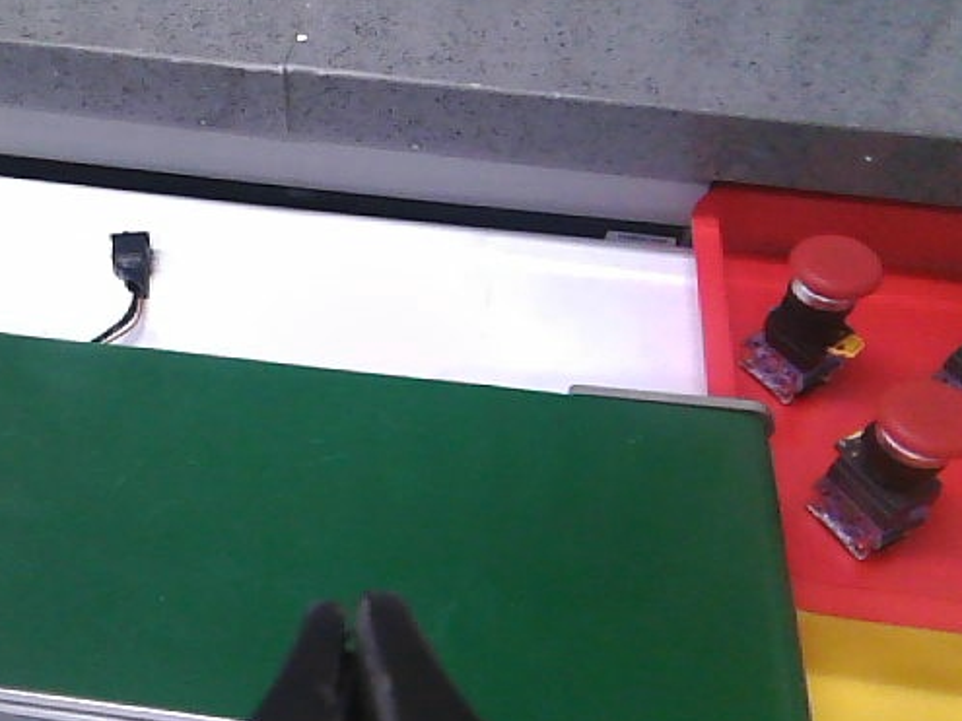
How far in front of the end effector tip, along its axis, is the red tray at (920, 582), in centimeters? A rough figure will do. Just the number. 25
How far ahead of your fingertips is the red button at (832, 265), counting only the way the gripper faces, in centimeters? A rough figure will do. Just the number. 31
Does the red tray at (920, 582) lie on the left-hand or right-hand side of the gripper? right
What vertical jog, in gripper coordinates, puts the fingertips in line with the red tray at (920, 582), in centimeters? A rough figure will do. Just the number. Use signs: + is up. -14
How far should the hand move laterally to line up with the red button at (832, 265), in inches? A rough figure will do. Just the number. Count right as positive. 8
